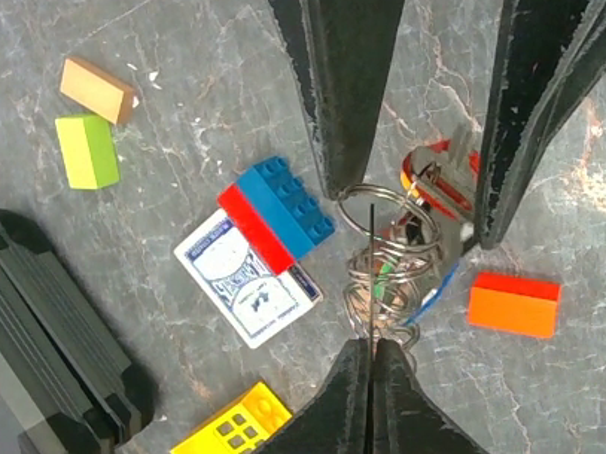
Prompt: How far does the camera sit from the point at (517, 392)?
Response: The depth is 0.403 m.

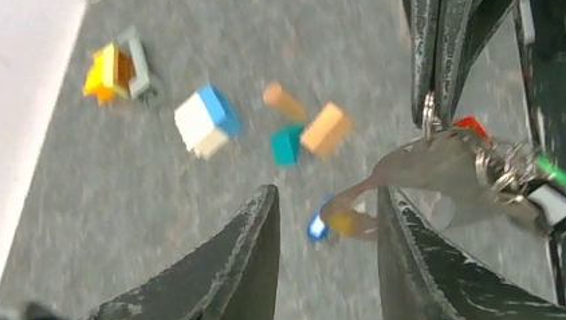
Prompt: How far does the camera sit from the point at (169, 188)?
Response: The depth is 0.713 m.

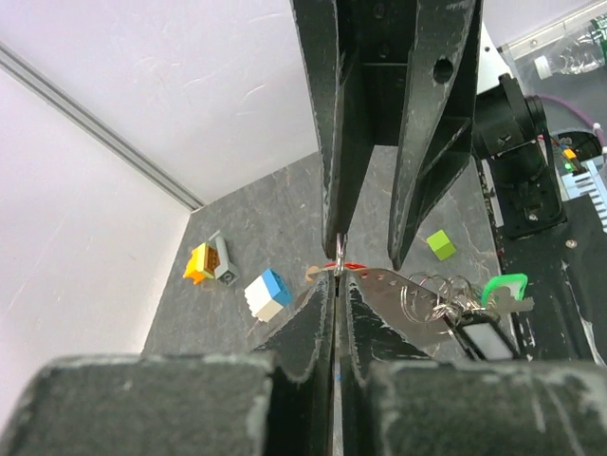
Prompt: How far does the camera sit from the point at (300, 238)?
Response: The depth is 0.739 m.

